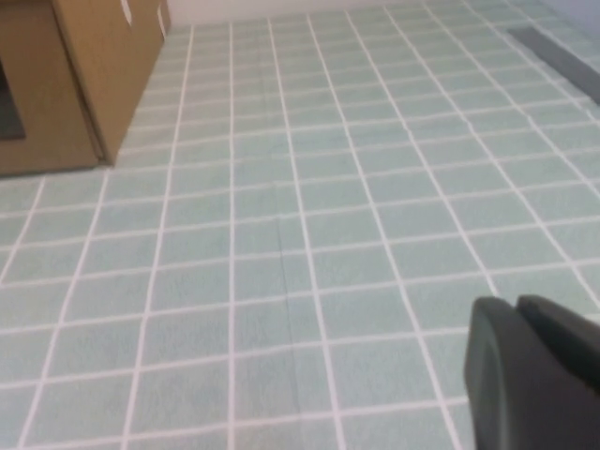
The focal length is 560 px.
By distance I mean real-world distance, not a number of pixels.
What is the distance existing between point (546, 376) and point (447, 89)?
1.547ft

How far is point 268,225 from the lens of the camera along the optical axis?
0.37 meters

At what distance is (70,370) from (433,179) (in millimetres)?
262

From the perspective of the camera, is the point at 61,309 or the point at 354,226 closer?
the point at 61,309

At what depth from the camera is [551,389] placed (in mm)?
73

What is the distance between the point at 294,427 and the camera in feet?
0.82

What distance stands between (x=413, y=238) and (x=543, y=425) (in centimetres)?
29.3

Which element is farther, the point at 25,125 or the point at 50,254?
the point at 25,125

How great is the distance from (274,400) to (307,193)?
173 mm

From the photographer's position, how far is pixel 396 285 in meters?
0.32

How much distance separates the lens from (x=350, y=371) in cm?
27.3

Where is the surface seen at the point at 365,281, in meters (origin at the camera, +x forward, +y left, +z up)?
(0.322, -0.041, -0.029)

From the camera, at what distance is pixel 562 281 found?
1.023 feet

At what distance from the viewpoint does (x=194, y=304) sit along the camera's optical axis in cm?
32.0

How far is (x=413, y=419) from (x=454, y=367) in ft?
0.12

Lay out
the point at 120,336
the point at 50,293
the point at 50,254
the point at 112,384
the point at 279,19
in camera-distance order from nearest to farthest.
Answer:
the point at 112,384, the point at 120,336, the point at 50,293, the point at 50,254, the point at 279,19

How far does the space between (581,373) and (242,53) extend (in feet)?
1.94

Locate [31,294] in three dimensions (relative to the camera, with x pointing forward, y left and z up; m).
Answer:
(0.338, 0.154, -0.038)

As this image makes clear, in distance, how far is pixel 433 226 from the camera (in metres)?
0.36

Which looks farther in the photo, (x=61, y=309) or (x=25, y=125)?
(x=25, y=125)

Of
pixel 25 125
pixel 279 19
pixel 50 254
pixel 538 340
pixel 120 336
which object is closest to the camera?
pixel 538 340

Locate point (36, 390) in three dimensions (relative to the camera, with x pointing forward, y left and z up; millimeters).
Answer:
(280, 126, -78)

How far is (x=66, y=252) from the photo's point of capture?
368mm
